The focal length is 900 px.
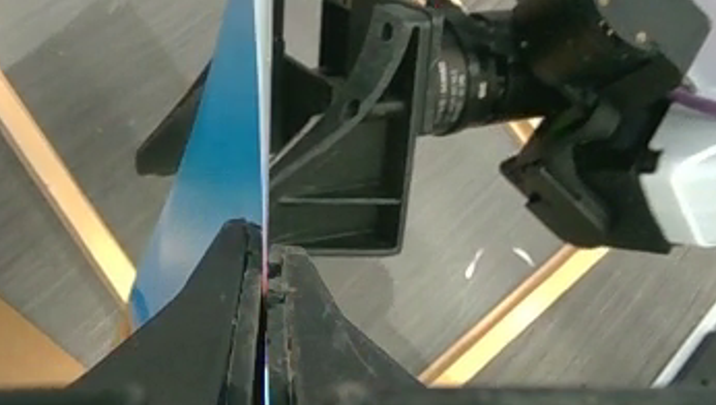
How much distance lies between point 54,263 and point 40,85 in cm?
11.5

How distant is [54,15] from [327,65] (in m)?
0.24

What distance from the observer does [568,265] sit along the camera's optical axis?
67.0 cm

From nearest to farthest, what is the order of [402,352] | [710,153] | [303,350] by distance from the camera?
[303,350]
[710,153]
[402,352]

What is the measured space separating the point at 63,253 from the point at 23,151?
6.6 cm

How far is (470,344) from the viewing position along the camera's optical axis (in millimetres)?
626

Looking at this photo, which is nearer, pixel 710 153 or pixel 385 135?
pixel 385 135

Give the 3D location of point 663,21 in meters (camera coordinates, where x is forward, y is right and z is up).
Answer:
(0.380, 0.127, 0.076)

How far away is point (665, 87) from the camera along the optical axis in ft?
1.28

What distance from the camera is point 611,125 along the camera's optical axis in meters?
0.42

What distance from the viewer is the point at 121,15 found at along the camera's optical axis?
1.929ft

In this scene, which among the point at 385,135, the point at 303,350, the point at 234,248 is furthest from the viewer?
the point at 385,135

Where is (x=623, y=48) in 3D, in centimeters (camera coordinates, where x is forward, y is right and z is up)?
(37.5, 10.9, 6.4)

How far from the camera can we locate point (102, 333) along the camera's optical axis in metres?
0.53

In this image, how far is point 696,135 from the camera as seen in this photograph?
0.42 meters

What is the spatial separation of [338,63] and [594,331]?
35.2 centimetres

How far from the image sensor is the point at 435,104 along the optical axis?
1.308ft

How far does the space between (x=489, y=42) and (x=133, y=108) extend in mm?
262

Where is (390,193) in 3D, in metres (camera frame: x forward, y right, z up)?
(0.373, 0.012, 0.004)

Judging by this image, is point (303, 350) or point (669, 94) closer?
point (303, 350)

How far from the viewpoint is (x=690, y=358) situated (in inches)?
27.46

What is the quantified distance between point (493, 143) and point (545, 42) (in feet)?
0.94
